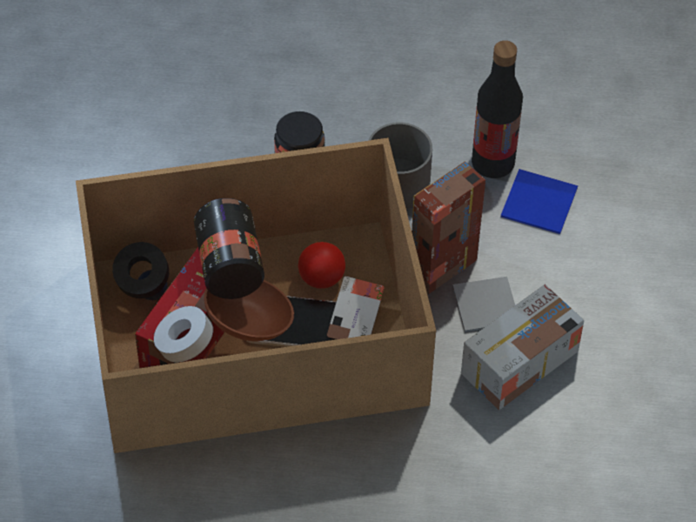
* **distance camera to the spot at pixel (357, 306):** 8.7 ft
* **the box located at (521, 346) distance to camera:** 8.4 ft
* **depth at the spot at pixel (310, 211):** 8.9 ft
